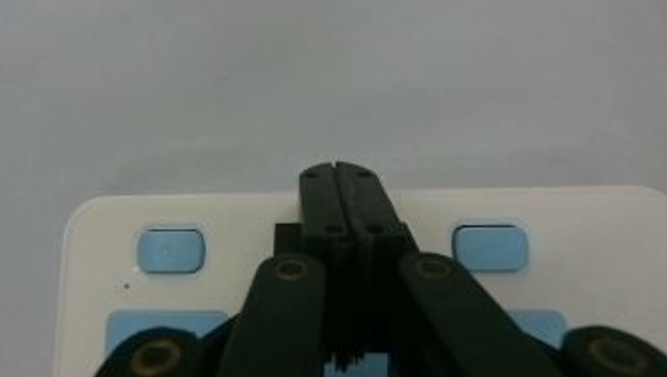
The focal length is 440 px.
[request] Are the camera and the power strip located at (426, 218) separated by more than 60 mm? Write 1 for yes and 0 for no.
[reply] 1
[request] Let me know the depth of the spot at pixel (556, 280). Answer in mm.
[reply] 118
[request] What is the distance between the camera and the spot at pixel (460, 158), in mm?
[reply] 151
